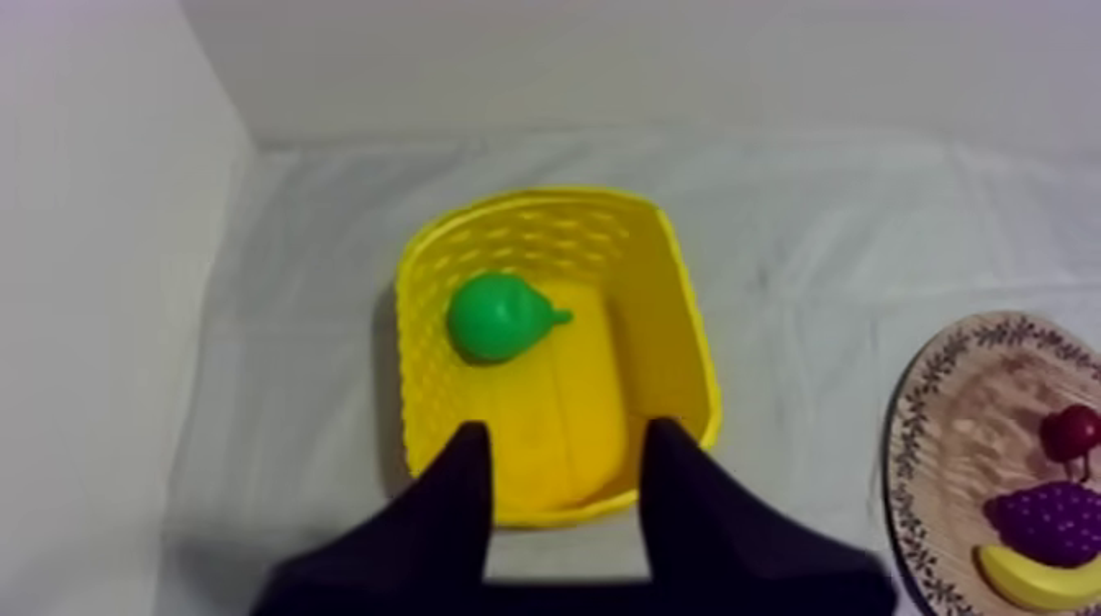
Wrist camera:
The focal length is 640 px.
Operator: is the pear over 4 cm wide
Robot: Yes.
